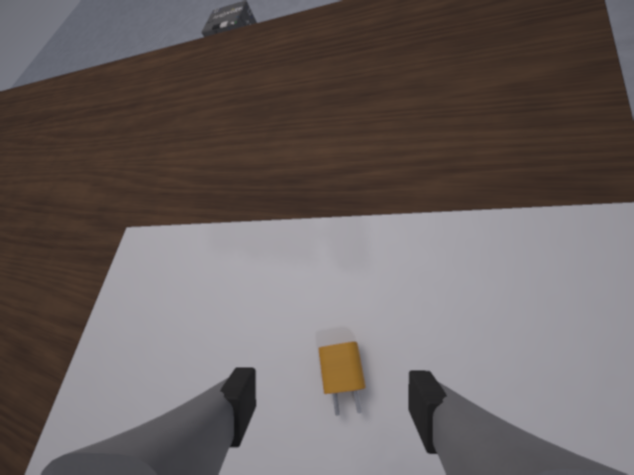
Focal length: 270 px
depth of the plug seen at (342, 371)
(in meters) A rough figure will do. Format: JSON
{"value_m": 0.23}
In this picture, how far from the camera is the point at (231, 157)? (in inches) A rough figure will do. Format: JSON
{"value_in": 17}
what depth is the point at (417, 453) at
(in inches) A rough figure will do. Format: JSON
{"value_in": 8}
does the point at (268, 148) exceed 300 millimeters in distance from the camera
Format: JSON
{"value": true}
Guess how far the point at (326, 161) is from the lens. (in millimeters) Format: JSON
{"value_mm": 359}
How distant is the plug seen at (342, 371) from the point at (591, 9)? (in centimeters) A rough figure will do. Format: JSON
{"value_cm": 50}
